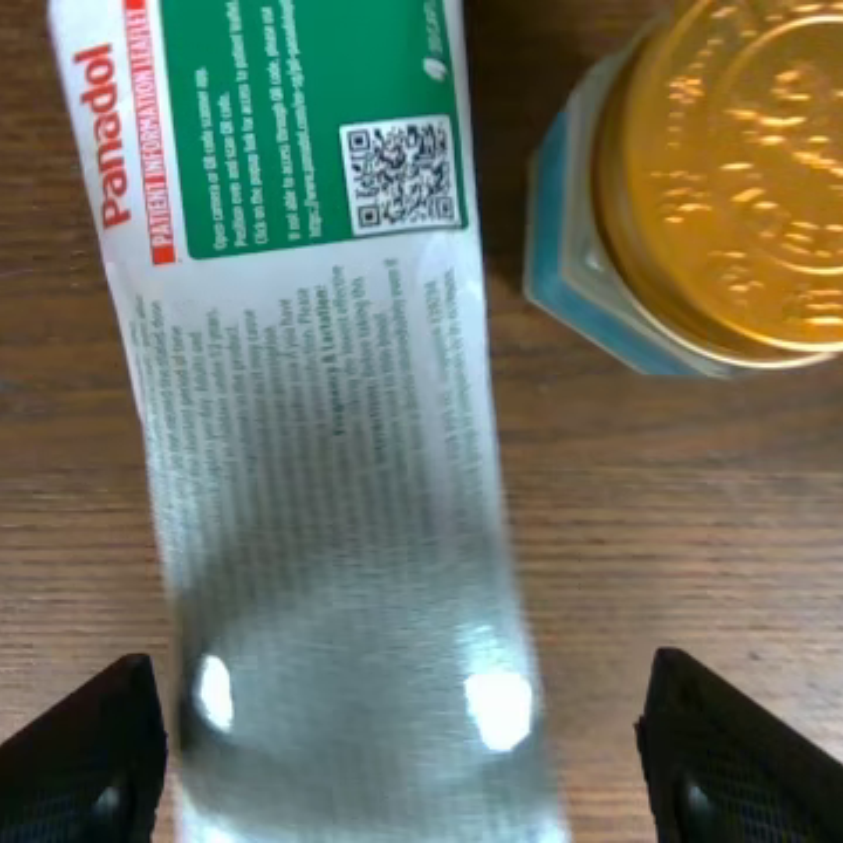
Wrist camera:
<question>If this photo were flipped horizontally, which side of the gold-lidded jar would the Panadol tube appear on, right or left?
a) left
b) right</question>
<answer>b</answer>
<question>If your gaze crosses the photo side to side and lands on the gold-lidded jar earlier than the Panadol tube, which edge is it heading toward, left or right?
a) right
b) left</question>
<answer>b</answer>
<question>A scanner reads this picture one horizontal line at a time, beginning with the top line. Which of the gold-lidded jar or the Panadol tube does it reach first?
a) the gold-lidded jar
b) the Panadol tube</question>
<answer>a</answer>
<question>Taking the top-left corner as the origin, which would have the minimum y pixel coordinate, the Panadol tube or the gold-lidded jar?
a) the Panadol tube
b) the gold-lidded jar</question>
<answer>b</answer>
